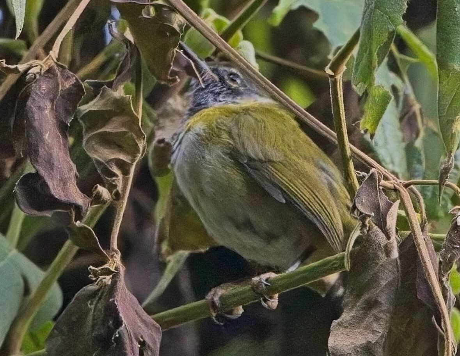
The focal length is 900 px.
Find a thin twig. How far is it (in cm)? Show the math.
Pixel: (249, 294)
Endpoints: (158, 323), (342, 262)
Span in pixels = √((342 - 158)² + (323 - 262)²) = 194 px
Actual span ≈ 6.1 cm
Depth = focal length · actual span / span in pixels = 900 · 6.1 / 194 = 28.3 cm
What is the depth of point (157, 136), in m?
0.363
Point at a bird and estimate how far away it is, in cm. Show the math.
Pixel: (257, 174)
Endpoints: (195, 58), (320, 257)
Span in pixels = √((320 - 195)² + (257 - 58)²) = 235 px
Actual span ≈ 8.9 cm
Depth = focal length · actual span / span in pixels = 900 · 8.9 / 235 = 34.1 cm
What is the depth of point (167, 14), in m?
0.272
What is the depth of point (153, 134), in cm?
36.0
